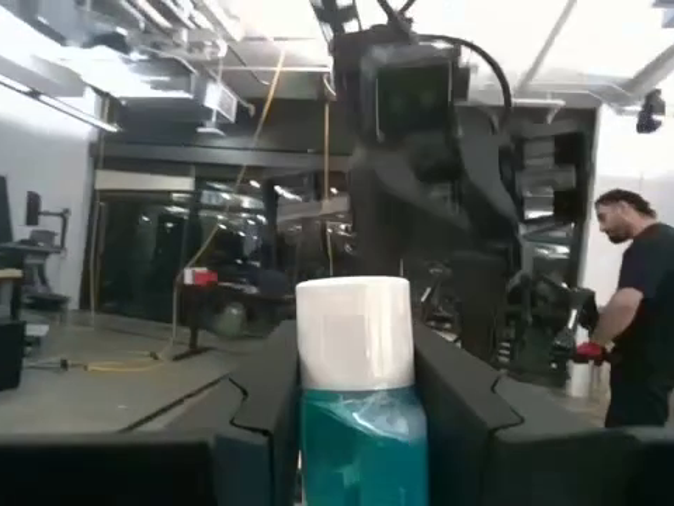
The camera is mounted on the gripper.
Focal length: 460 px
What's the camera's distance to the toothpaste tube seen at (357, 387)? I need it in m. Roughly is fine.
approximately 0.08 metres

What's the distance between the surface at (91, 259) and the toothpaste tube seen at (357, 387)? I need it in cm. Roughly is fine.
approximately 597 centimetres

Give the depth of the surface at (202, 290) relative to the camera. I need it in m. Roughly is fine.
approximately 4.77 metres

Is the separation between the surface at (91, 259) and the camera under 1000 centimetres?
yes

